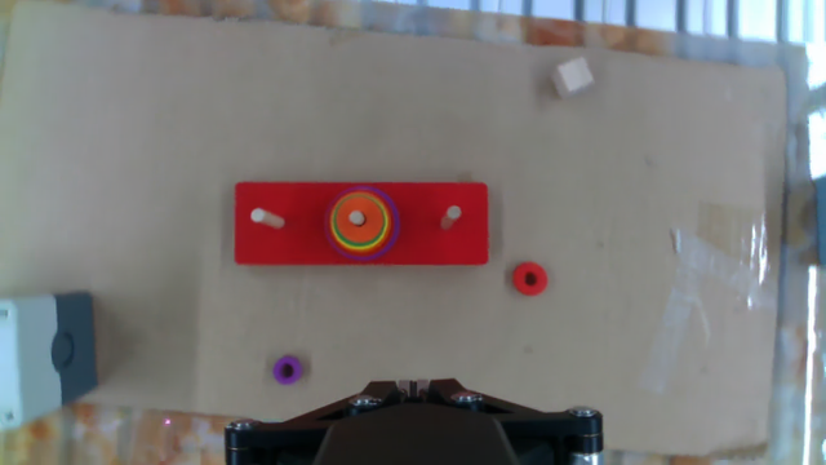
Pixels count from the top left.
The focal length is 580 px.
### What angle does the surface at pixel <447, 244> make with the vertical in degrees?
87

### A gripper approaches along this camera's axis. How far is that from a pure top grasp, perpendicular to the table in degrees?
4

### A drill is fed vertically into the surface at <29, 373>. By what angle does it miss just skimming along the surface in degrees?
4

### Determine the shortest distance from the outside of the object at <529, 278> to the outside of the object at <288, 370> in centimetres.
16.3

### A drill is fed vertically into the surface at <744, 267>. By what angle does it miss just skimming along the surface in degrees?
90

